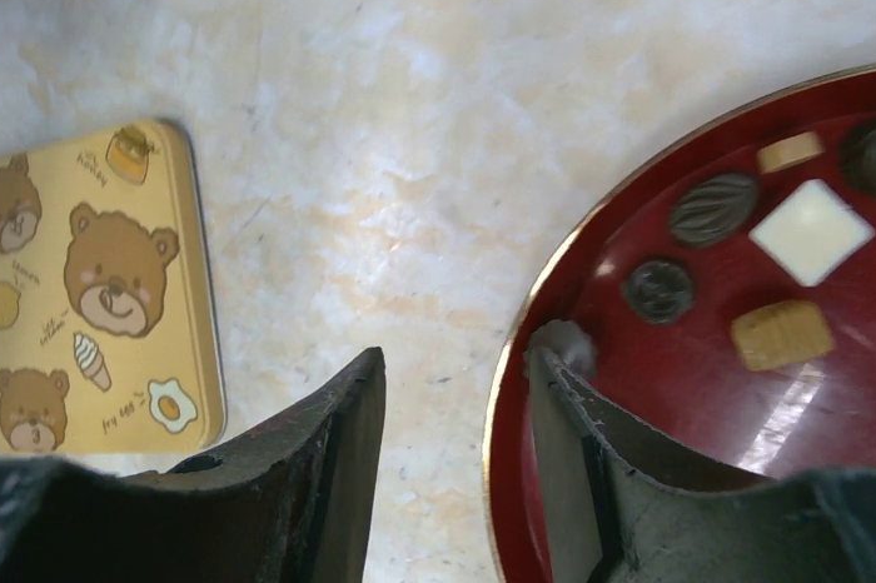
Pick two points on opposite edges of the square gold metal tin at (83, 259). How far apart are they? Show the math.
Real size ≈ 17.9 cm
Opposite edges: (69, 140), (107, 450)
Size in pixels = √((107 − 69)² + (450 − 140)²) = 312 px
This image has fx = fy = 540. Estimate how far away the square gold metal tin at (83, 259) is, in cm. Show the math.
Distance = focal length × real size ÷ size in pixels = 540 × 17.9 ÷ 312 = 31.0 cm
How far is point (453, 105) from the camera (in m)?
0.244
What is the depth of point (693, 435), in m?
0.218
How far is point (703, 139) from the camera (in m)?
0.191
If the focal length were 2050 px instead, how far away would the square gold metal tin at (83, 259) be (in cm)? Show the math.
Distance = focal length × real size ÷ size in pixels = 2050 × 17.9 ÷ 312 = 117.6 cm
